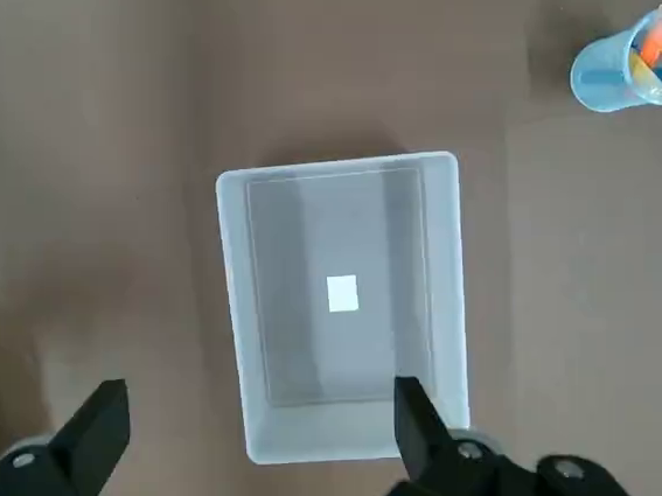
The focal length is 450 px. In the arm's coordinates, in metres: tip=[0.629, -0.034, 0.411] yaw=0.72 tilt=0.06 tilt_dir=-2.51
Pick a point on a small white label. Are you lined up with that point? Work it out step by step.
Small white label: at (341, 287)
Going straight down, the gripper lands at: (305, 230)
Gap right in the image ≈ 0.046 m
Gap up in the image ≈ -0.072 m
Image right, in the arm's axes = (cos(yaw), sin(yaw)) = (cos(0.72), sin(0.72)) = (0.752, 0.659)
Image up, in the arm's axes = (-sin(yaw), cos(yaw)) = (-0.659, 0.752)
Move = gap right × image right + gap up × image up = 0.046 × (0.752, 0.659) + (-0.072) × (-0.659, 0.752) = (0.082, -0.024) m
New position = tip + move = (0.629, -0.034) + (0.082, -0.024) = (0.711, -0.058) m
Length of the move = √(0.082² + (-0.024)²) = 0.085 m
Lined up (within 0.02 m)? 0.085 ≥ 0.02, so no
